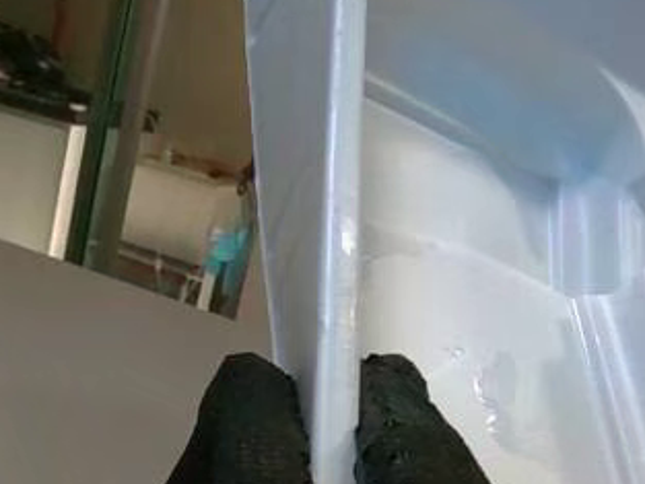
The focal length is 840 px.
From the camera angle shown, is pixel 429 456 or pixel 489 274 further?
pixel 489 274

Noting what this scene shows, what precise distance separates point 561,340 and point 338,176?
0.100 m

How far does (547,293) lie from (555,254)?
0.011 meters

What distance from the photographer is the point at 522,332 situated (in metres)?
0.172

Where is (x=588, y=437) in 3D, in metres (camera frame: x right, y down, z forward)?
(0.053, 0.039, 0.168)

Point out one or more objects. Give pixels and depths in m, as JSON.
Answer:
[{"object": "white plastic tray", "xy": [561, 353], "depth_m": 0.176}]

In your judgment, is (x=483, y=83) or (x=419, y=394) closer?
(x=419, y=394)

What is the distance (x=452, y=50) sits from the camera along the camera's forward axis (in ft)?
0.572

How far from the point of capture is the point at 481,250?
0.177 metres

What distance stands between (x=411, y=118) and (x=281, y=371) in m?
0.102

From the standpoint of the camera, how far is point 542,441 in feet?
0.529

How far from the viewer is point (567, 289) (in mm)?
187

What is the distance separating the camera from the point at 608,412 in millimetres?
173

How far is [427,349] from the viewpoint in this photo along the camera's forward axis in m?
0.152

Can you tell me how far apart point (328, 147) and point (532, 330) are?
92 mm

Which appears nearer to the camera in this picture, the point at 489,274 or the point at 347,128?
the point at 347,128

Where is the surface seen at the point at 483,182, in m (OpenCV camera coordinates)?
(0.034, -0.012, 0.185)

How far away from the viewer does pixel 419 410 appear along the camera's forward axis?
0.078 m
